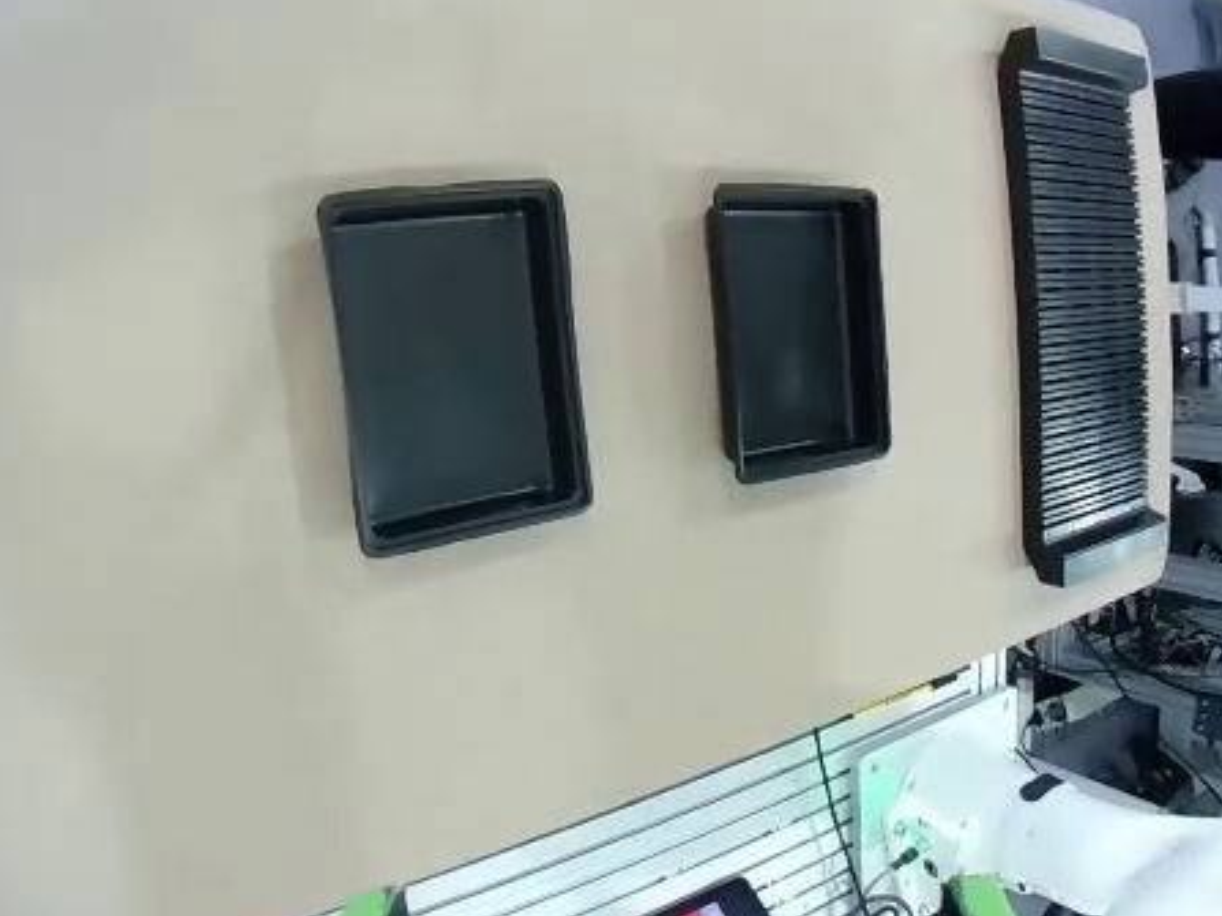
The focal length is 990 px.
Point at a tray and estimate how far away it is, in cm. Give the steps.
Location: (446, 274)
Edges: (343, 377), (574, 348)
Size in pixels = √((574 - 343)² + (377 - 348)²) = 233 px
Real size ≈ 13.0 cm
Depth = focal length × real size / size in pixels = 990 × 13.0 / 233 = 55.2 cm
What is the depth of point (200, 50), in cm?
41.3
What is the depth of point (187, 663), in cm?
48.6
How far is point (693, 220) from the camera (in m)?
0.59
